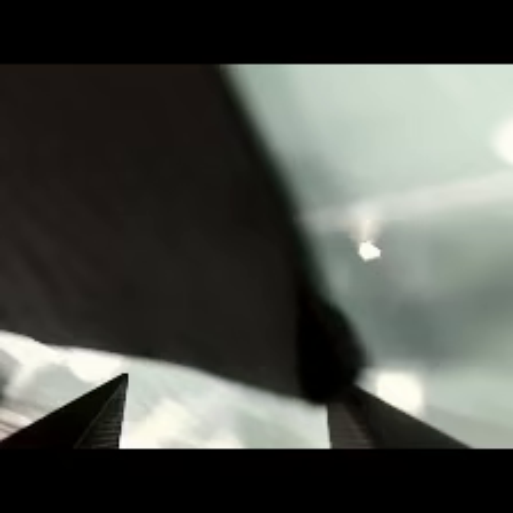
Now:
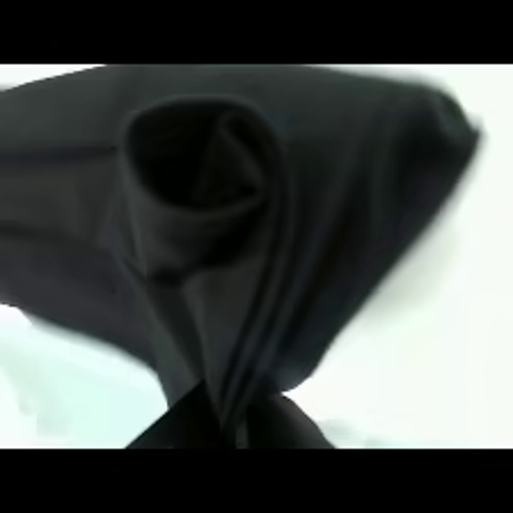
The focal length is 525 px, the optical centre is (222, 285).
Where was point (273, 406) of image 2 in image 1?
on the gripper
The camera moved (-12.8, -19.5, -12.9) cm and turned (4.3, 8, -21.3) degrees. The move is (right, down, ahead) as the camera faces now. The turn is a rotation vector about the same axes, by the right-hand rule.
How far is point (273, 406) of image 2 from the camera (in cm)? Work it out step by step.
Same point in image 1: it moves with the camera, so can't triangulate
Depth ≈ 16.2 cm
